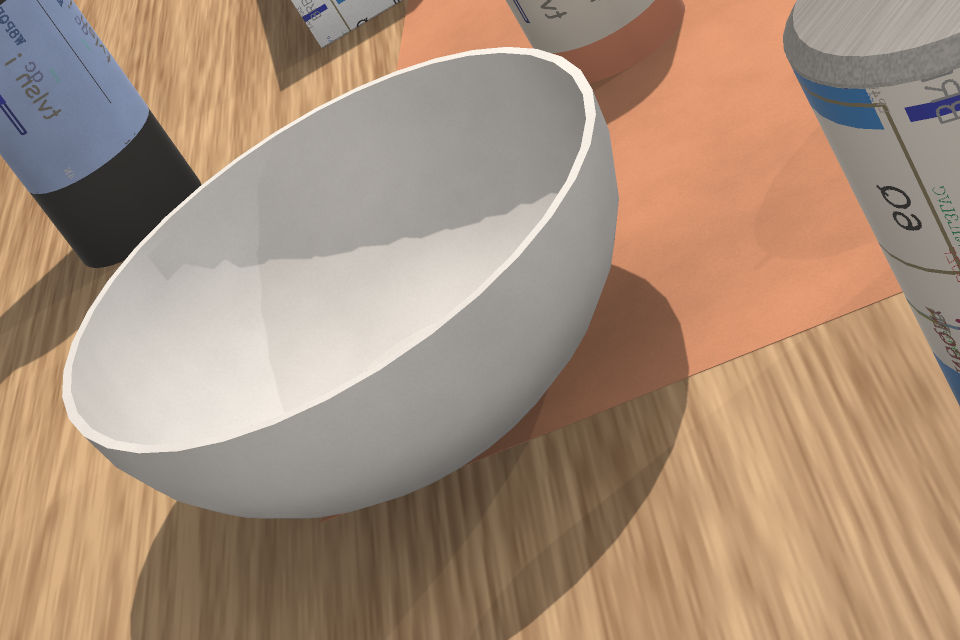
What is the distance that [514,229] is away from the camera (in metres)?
0.61

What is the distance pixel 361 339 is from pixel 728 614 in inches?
8.22

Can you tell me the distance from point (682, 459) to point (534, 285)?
0.06m

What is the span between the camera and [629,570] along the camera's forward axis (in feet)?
1.56

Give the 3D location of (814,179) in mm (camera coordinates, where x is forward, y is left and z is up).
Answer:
(572, -100, 42)

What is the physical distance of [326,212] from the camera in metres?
0.63

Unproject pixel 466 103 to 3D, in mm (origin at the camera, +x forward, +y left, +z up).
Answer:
(610, 4, 69)

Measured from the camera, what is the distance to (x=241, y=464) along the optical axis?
0.49 meters

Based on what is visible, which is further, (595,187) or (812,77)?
(595,187)

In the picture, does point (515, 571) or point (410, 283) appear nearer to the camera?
point (515, 571)

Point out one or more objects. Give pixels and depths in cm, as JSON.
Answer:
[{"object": "bowl", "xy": [353, 289], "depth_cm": 62.9}]

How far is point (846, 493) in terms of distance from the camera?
1.503 feet

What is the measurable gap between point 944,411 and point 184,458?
0.19m

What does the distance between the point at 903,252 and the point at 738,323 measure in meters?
0.12

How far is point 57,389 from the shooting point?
2.374 feet

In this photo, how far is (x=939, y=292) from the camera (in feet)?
1.36

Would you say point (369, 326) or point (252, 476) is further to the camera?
point (369, 326)

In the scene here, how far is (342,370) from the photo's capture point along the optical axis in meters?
0.61
